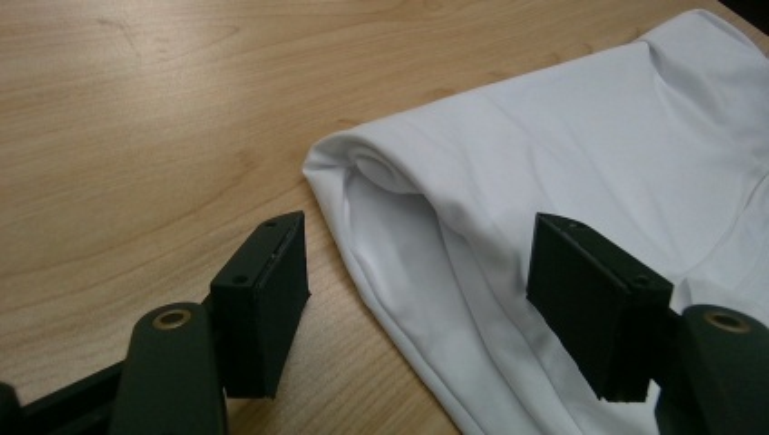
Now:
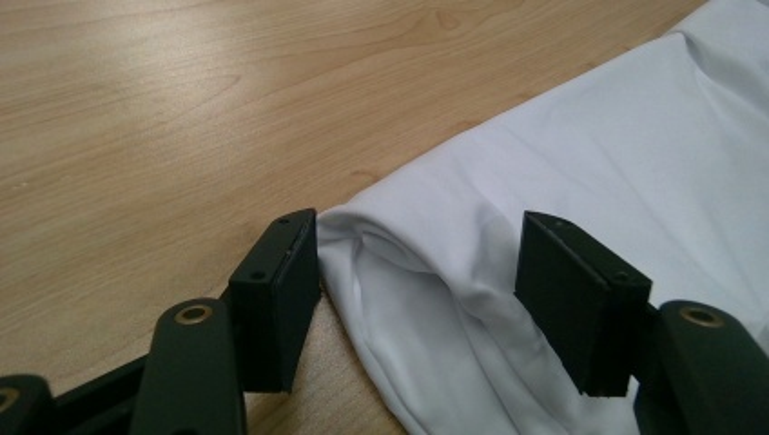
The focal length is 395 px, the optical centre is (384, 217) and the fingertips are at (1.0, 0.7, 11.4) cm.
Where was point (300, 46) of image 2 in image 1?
[296, 8]
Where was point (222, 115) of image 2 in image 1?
[221, 59]
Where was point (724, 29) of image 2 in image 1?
[684, 44]
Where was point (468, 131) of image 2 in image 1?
[454, 96]
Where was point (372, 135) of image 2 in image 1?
[358, 90]
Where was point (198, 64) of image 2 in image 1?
[200, 12]
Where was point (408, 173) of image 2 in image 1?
[400, 118]
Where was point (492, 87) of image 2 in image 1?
[467, 64]
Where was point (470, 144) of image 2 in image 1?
[456, 106]
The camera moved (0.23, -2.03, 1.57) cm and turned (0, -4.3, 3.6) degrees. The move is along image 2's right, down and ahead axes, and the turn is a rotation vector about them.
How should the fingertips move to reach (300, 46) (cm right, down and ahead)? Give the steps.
Match in image 1: (296, 8)
Lens distortion: small
Without the rotation = (296, 8) rotated by (0, 4.3, -3.6) degrees = (314, 16)
Disparity in y = 16 - 46 = -30 px
Pixels from centre = 16 - 217 = -201 px
Depth = (focal length * move down - pixels from centre * move ahead) / disparity = (395 * (-2.03) - (-201) * 1.57) / (-30) = (-801.85 - (-315.57)) / (-30) = -486.28 / (-30) = 16.2 cm
Right of the camera = (x - centre x) * depth / focal length = (300 - 384) * 16.2 / 395 = -3.4 cm
Down from the camera = (y - centre y) * depth / focal length = (46 - 217) * 16.2 / 395 = -7.0 cm
Offset = (right, down, depth) - fingertips = (-3.4, -7.0, 16.2) - (1.0, 0.7, 11.4) = (-4.4, -7.7, 4.8) cm
Between the fingers? no
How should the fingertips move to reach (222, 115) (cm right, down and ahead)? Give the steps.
Match in image 1: (221, 59)
Lens distortion: small
Without the rotation = (221, 59) rotated by (0, 4.3, -3.6) degrees = (245, 73)
Disparity in y = 73 - 115 = -42 px
Pixels from centre = 73 - 217 = -144 px
Depth = (focal length * move down - pixels from centre * move ahead) / disparity = (395 * (-2.03) - (-144) * 1.57) / (-42) = (-801.85 - (-226.08)) / (-42) = -575.77 / (-42) = 13.7 cm
Right of the camera = (x - centre x) * depth / focal length = (222 - 384) * 13.7 / 395 = -5.6 cm
Down from the camera = (y - centre y) * depth / focal length = (115 - 217) * 13.7 / 395 = -3.5 cm
Offset = (right, down, depth) - fingertips = (-5.6, -3.5, 13.7) - (1.0, 0.7, 11.4) = (-6.6, -4.2, 2.3) cm
Between the fingers? no
